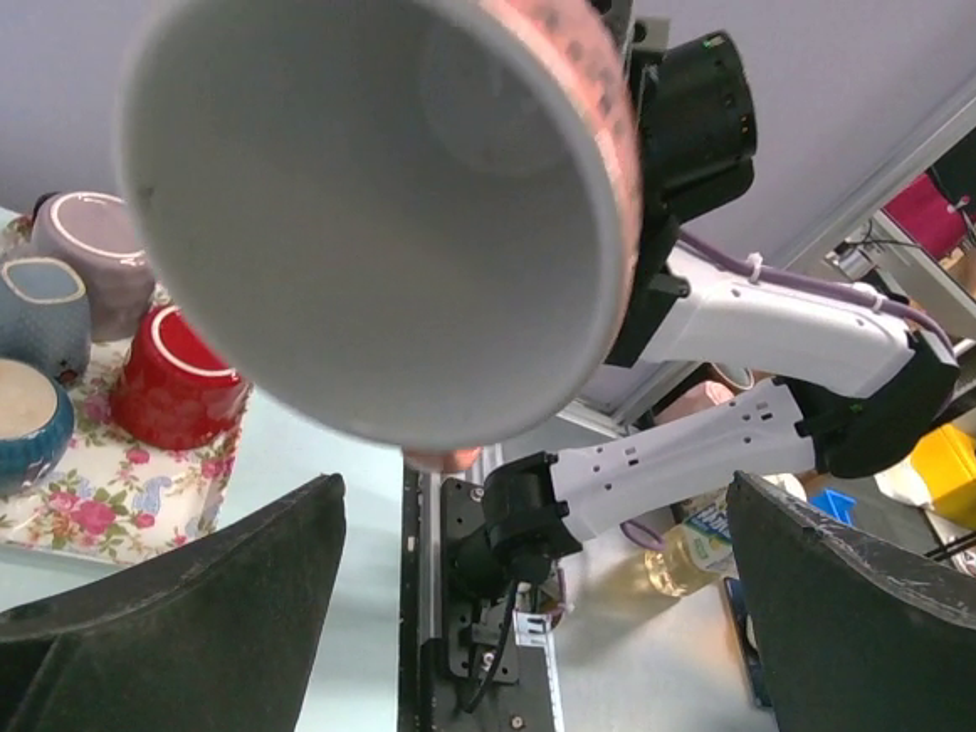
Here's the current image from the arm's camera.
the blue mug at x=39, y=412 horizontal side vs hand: left
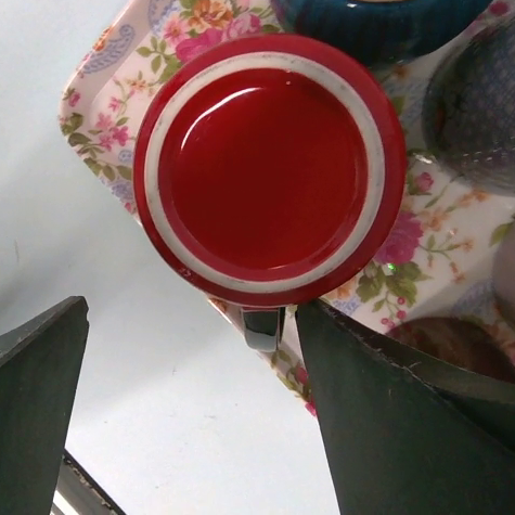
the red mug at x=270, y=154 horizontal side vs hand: right
